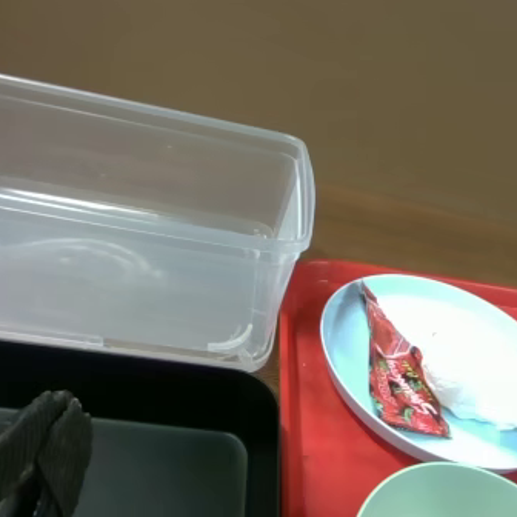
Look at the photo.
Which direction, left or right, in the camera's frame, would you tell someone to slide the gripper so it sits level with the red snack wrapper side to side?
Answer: right
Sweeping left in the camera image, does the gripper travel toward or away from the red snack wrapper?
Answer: away from
